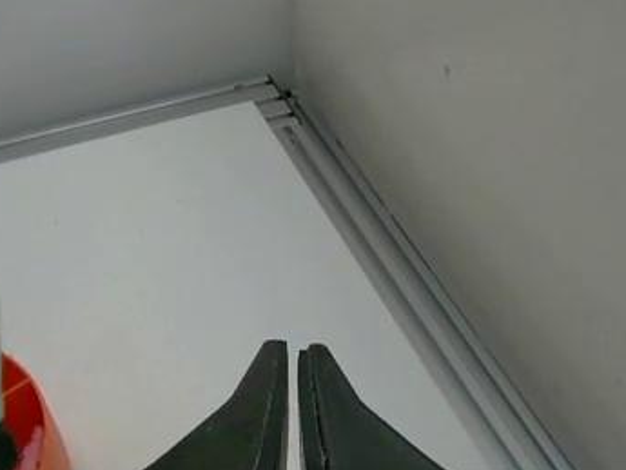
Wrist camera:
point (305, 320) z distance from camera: 54 centimetres
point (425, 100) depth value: 55 centimetres
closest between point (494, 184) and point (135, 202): point (494, 184)
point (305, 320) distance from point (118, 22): 35 centimetres
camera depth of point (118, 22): 68 centimetres
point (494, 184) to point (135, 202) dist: 30 centimetres
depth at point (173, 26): 70 centimetres
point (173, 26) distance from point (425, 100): 29 centimetres
